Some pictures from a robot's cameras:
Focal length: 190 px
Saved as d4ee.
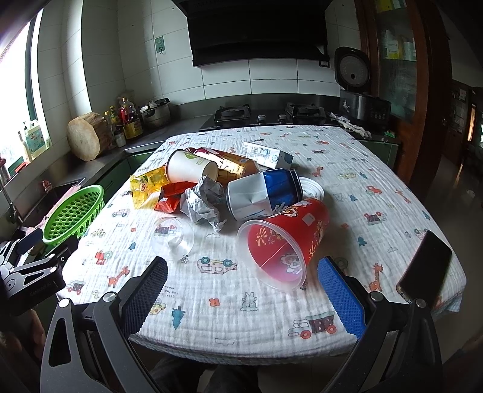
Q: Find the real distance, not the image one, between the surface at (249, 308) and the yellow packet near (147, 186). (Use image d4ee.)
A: ~28.6 cm
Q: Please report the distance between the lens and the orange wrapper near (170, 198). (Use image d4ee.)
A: Looks like 29.4 cm.
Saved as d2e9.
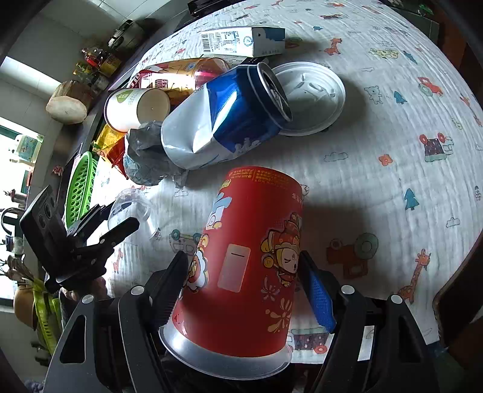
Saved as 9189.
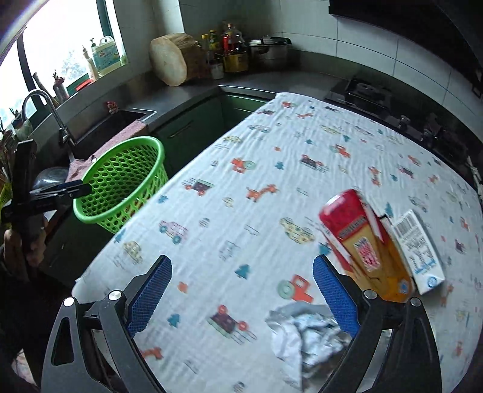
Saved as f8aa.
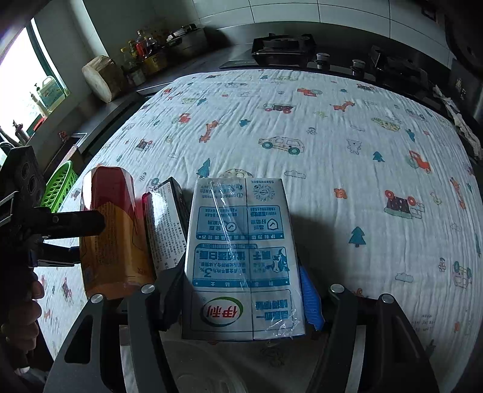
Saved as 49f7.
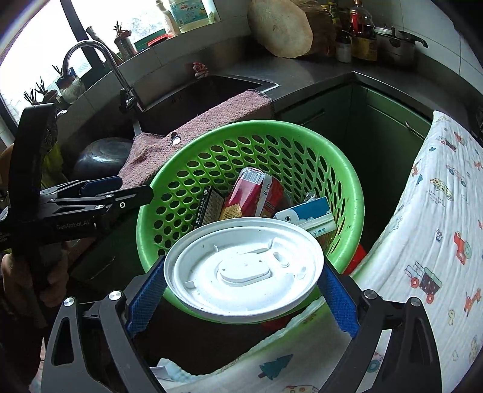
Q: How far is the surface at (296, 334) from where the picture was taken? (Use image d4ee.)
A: Depth: 15.7 cm.
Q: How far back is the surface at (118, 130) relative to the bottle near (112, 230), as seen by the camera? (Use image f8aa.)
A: by 24.9 cm
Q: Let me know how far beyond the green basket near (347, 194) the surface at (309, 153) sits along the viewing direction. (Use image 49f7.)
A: by 6.8 cm
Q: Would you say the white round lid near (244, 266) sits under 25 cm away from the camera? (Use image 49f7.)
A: Yes.
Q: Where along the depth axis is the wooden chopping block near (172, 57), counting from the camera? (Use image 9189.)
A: Estimated at 61.3 cm.
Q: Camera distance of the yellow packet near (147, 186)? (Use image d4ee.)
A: Roughly 33.3 cm from the viewpoint.
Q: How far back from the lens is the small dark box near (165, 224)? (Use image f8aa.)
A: Depth: 16.2 cm.
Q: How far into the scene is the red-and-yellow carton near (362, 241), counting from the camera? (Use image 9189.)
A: The camera is 15.5 cm from the red-and-yellow carton near (362, 241).
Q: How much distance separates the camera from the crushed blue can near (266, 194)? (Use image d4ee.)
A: It's roughly 26.6 cm from the lens.
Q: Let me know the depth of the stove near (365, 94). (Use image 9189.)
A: That's 52.3 cm.
